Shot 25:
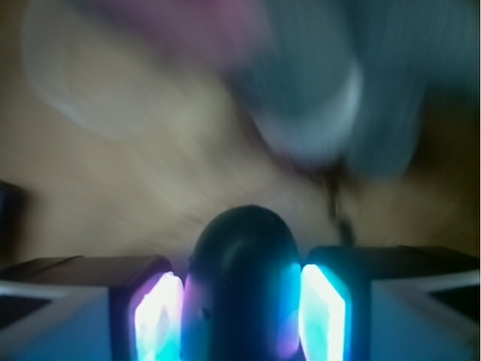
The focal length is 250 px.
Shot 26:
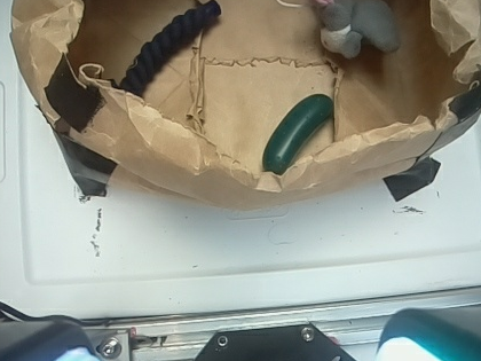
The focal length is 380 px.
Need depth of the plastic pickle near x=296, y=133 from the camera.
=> 0.272 m.
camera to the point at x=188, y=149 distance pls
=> 0.162 m.
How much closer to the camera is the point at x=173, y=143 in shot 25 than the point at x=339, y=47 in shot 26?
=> 0.190 m.
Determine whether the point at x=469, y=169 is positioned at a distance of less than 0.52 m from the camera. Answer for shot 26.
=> Yep.
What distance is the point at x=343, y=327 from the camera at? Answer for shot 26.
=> 0.268 m.
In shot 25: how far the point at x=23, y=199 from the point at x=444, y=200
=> 0.149 m.
